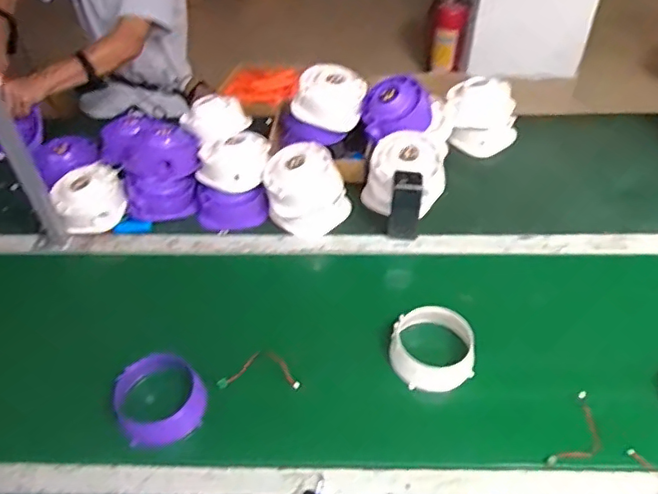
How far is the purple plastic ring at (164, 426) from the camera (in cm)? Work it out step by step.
Edges: (111, 400), (207, 400)
True size ≈ 13.7 cm
Size in pixels = 207 - 111 = 96 px
Focal length ≈ 560 px
Depth = focal length · true size / size in pixels = 560 · 13.7 / 96 = 79.9 cm
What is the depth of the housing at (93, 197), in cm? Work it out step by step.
Edges: (49, 197), (126, 197)
True size ≈ 14.8 cm
Size in pixels = 126 - 49 = 77 px
Depth = focal length · true size / size in pixels = 560 · 14.8 / 77 = 107.6 cm
